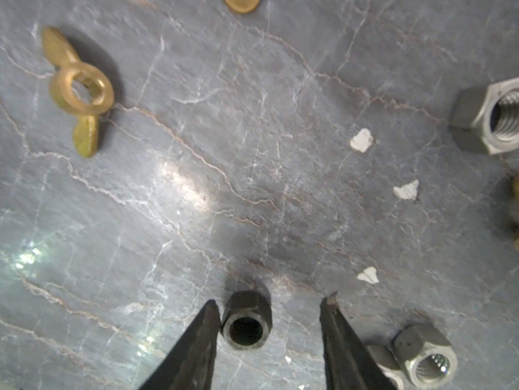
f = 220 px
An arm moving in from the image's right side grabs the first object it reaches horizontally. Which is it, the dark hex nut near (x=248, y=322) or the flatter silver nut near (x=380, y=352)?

the flatter silver nut

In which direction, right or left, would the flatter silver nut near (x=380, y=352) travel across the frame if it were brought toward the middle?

left

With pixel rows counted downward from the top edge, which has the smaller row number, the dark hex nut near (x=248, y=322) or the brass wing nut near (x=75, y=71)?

the brass wing nut

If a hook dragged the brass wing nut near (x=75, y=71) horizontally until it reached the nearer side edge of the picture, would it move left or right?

left

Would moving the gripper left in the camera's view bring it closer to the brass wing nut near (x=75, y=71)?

yes

